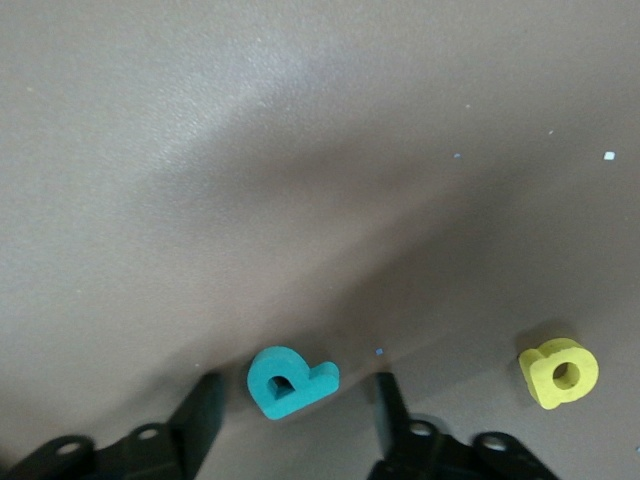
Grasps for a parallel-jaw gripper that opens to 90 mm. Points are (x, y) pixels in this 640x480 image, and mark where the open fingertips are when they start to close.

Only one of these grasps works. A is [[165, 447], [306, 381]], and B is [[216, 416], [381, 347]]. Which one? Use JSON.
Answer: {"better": "B", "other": "finger_hits_object"}

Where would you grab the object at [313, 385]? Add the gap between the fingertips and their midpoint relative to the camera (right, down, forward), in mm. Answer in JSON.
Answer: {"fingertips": [[261, 323], [318, 418]], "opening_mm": 48, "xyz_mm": [-12, 50, 150]}

